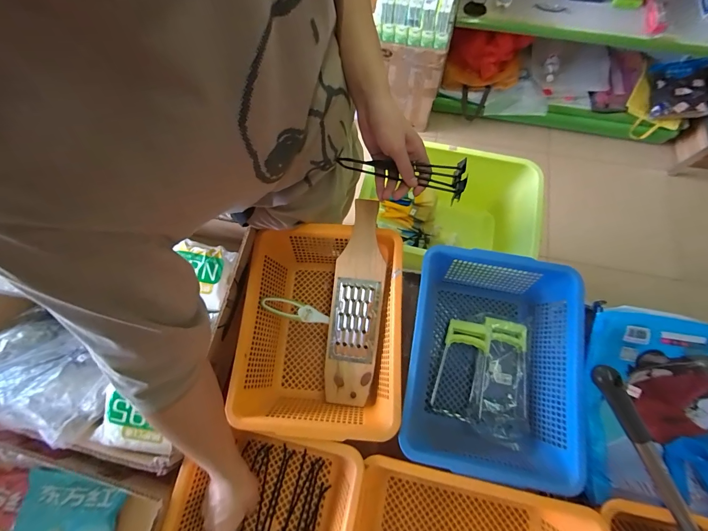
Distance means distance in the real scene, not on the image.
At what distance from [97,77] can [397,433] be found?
542mm

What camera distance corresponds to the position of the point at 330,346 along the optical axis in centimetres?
58.7

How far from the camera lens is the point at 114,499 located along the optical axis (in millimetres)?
553

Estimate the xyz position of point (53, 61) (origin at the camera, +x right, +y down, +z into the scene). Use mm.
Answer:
(-148, -100, 151)

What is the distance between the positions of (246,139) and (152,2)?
0.107 m

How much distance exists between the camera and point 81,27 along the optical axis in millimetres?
153

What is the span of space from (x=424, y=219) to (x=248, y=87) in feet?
3.058

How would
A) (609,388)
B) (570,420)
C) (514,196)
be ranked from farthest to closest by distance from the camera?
1. (514,196)
2. (570,420)
3. (609,388)

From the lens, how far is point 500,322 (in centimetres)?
64.0

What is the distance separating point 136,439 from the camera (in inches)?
19.41

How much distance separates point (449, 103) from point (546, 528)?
190.6cm

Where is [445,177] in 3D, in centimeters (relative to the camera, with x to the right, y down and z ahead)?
(14.4, -13.9, 48.6)

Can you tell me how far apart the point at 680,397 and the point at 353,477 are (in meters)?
0.602

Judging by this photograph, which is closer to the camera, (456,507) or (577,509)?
(577,509)

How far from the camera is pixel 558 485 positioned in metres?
0.477

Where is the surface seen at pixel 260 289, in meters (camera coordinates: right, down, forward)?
(-0.179, 0.046, 0.589)

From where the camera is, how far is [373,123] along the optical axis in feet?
1.418

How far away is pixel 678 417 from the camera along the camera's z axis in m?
0.557

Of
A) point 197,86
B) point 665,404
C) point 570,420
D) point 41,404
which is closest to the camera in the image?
point 197,86

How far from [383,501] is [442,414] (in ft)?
0.619

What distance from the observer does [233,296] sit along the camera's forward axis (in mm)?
550

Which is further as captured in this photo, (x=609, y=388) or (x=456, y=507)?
(x=456, y=507)

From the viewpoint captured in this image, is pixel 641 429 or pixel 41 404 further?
pixel 41 404
